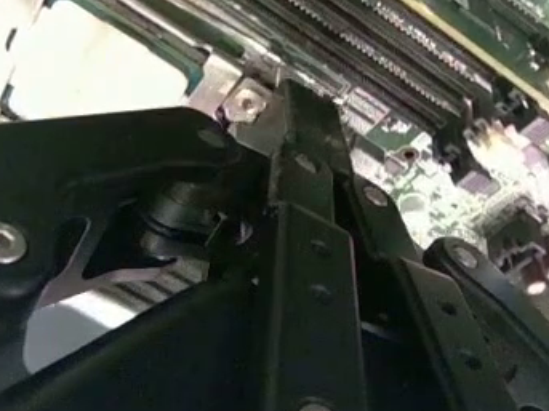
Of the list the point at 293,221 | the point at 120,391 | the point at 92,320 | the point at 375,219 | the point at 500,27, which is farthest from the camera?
the point at 92,320

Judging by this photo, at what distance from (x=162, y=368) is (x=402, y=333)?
38 mm

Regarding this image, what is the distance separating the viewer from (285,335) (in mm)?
74

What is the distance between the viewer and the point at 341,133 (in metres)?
0.147

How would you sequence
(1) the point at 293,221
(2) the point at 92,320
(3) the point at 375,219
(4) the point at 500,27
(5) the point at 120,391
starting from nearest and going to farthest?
(5) the point at 120,391 → (1) the point at 293,221 → (3) the point at 375,219 → (4) the point at 500,27 → (2) the point at 92,320

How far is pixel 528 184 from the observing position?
0.176m

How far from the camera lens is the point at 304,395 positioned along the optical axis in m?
0.067

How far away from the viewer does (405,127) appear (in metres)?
0.169

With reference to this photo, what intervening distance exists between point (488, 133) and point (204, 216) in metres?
0.074

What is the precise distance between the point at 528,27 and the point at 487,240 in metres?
0.072

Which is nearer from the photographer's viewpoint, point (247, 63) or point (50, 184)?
point (50, 184)

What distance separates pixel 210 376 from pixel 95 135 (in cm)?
4.3

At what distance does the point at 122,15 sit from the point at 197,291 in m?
0.093

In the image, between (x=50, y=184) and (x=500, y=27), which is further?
(x=500, y=27)

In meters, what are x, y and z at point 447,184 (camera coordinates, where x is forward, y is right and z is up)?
(0.180, 0.049, 0.006)

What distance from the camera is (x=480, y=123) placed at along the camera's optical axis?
0.150 m

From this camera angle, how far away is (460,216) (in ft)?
0.614

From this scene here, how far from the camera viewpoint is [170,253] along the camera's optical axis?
0.109 m

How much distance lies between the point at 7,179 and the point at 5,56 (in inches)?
3.93

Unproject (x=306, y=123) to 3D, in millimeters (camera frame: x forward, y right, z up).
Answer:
(142, 7, 18)

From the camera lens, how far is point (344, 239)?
0.099m

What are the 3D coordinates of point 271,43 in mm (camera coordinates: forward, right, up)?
(156, -1, 41)
